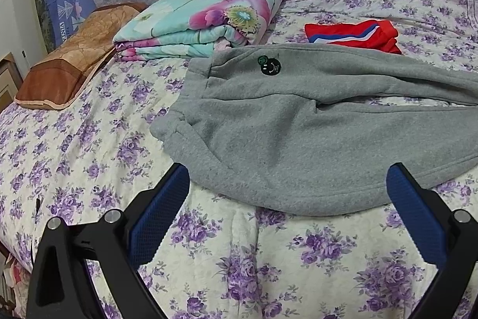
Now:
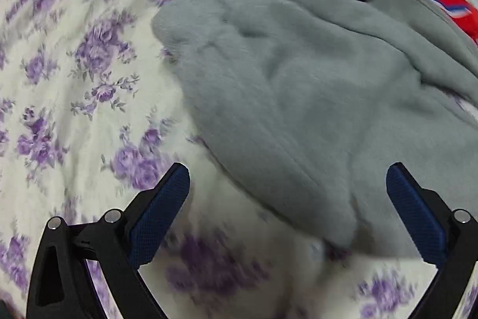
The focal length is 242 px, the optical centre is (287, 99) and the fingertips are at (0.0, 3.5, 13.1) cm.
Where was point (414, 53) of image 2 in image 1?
[303, 90]
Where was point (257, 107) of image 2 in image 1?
[201, 153]
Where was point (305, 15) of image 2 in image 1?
[221, 102]
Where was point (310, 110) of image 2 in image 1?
[232, 146]
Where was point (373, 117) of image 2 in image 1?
[277, 139]
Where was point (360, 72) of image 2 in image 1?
[260, 119]
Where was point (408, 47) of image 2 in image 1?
[296, 89]
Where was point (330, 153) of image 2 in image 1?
[252, 165]
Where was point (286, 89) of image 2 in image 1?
[217, 141]
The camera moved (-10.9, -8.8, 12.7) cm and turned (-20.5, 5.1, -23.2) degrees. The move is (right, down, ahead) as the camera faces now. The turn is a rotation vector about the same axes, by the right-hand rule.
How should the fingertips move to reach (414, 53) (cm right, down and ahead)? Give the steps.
Same point in image 1: (303, 90)
Lens distortion: too large to triangulate
Depth by eye ≈ 23.1 cm
Right of the camera ≈ 13.7 cm
Down from the camera ≈ -5.0 cm
From the fingertips = (right, down, depth) - fingertips = (13.7, -5.0, 23.1) - (0.0, 3.5, 13.1) = (13.7, -8.5, 10.0) cm
If I closed now, would that point be between the fingertips? no
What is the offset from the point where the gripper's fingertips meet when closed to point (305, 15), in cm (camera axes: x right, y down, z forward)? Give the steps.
Same point in image 1: (221, 102)
Lens distortion: small
Corrected for the turn = (221, 102) rotated by (20.5, -5.1, 23.2) degrees = (214, -22)
Parallax in x = 214 - 305 = -91 px
Pixels from centre = 214 - 287 = -73 px
Depth = (focal length × move right - pixels from centre × move ahead) / parallax = (242 × (-10.9) - (-73) × 12.7) / (-91) = (-2637.8 - (-927.1)) / (-91) = -1710.7 / (-91) = 18.8 cm
Right of the camera ≈ 1.5 cm
Down from the camera ≈ -6.8 cm
From the fingertips = (right, down, depth) - fingertips = (1.5, -6.8, 18.8) - (0.0, 3.5, 13.1) = (1.5, -10.3, 5.7) cm
If I closed now, would that point be between the fingertips? no
